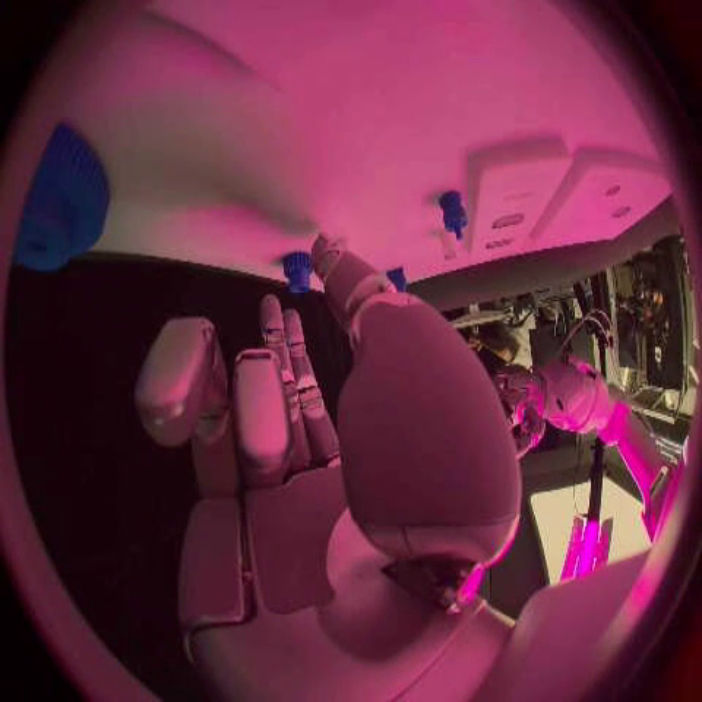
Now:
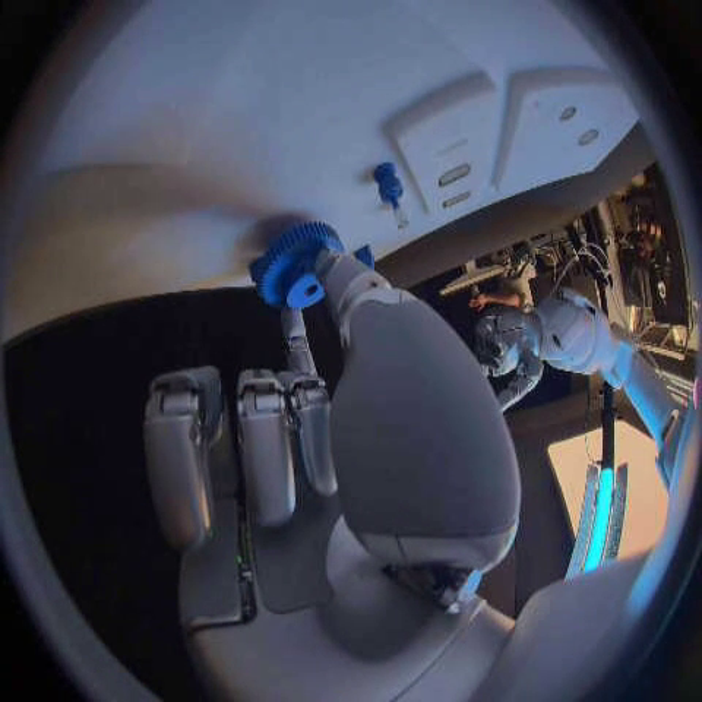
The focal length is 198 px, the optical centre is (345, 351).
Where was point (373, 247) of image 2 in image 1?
[407, 270]
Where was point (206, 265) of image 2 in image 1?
[242, 243]
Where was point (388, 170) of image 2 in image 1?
[455, 199]
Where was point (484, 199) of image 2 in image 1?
[520, 248]
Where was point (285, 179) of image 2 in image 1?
[366, 172]
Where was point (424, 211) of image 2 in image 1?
[469, 247]
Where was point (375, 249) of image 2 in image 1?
[408, 272]
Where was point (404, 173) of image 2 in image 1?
[471, 207]
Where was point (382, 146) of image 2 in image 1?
[459, 177]
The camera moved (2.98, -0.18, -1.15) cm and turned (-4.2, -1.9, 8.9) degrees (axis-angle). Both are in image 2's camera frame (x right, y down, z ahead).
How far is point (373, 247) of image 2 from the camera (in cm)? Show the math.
In image 1: (407, 270)
Lens distortion: too large to triangulate
Estimated depth ~ 21.0 cm
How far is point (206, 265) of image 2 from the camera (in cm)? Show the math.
In image 1: (242, 243)
Lens distortion: too large to triangulate
Estimated depth ~ 11.4 cm
